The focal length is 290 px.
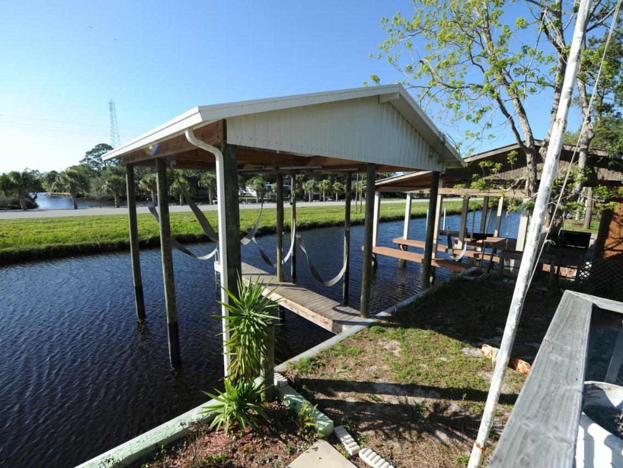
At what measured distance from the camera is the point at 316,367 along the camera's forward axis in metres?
4.35

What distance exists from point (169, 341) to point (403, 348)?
4.55 m

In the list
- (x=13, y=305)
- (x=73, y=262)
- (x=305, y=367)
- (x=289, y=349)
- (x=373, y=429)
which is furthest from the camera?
(x=73, y=262)

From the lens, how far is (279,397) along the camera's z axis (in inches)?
145

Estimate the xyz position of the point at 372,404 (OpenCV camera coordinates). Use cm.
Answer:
(76, 212, 364)

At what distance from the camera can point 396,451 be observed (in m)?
2.97

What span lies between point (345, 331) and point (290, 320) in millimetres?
2788

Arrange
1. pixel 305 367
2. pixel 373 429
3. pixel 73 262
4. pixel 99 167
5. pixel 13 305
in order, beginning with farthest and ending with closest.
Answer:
pixel 99 167 > pixel 73 262 > pixel 13 305 > pixel 305 367 > pixel 373 429

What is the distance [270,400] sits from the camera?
3.61 meters

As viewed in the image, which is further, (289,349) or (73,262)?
(73,262)

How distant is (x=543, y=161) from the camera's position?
28.1ft

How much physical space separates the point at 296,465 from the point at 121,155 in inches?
249

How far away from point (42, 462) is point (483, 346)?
21.8ft

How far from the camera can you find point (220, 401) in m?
3.30

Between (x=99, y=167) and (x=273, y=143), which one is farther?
(x=99, y=167)

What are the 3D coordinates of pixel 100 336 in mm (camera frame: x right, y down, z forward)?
(-4988, 2424, 6757)

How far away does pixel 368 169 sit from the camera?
548 cm

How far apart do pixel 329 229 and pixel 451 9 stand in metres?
16.0

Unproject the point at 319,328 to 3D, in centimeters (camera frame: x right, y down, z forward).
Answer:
(20, 244, 748)

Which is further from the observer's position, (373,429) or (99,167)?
(99,167)

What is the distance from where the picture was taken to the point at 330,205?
35.6 metres

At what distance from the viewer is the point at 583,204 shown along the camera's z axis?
6.19 meters

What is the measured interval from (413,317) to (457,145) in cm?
429
